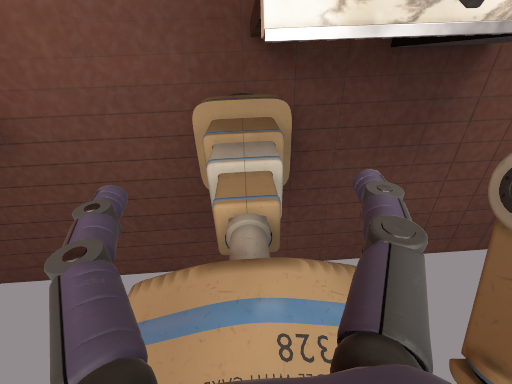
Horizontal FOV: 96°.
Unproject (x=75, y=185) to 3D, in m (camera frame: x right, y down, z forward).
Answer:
(-1.173, -0.042, 1.488)

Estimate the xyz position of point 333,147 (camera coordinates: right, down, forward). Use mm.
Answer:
(496, -285, 1465)

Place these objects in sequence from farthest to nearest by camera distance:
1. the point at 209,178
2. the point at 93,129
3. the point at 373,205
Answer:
the point at 93,129 > the point at 209,178 > the point at 373,205

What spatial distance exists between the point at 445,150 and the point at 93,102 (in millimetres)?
2176

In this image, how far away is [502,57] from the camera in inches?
49.76

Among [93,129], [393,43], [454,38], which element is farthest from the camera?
[93,129]

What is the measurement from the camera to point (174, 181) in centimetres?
151.6

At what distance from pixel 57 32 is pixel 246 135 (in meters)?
1.074

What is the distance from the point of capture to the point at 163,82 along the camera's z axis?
122.5cm

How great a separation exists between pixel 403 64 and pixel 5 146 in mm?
2314

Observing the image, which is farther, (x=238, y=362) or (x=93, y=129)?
(x=93, y=129)

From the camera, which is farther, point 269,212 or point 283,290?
point 269,212

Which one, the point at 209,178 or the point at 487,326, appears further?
the point at 209,178

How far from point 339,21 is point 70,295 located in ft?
1.656

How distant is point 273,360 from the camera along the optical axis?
269 mm

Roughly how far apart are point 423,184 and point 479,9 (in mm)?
1510

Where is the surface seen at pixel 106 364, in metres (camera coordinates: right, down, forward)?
(-0.033, 0.038, 0.051)

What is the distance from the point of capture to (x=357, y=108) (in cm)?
135.3

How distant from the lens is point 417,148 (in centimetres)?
150.3

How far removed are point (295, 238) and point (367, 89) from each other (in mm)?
1134

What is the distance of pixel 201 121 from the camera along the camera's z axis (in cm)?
114.4

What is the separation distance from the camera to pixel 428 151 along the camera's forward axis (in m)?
1.519

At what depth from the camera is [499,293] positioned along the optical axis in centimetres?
24.6
